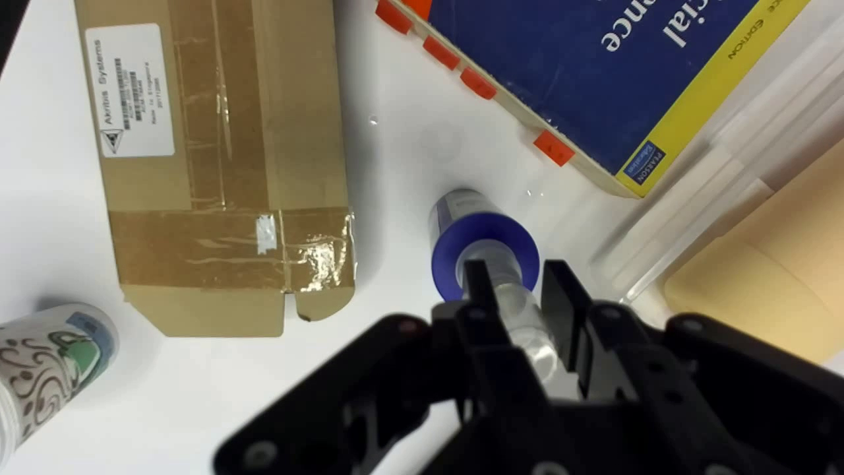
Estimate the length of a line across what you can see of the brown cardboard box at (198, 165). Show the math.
Real span ≈ 15.1 cm
Edges: (103, 174), (342, 153)
Span in pixels = √((342 - 103)² + (174 - 153)²) = 240 px
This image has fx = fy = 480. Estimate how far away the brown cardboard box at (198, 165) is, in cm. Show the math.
Depth = focal length · real span / span in pixels = 480 · 15.1 / 240 = 30.2 cm
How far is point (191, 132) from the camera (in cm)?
28.9
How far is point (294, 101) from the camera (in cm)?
28.2
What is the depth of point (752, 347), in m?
0.111
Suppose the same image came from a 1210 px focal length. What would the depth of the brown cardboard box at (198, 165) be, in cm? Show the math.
Depth = focal length · real span / span in pixels = 1210 · 15.1 / 240 = 76.1 cm
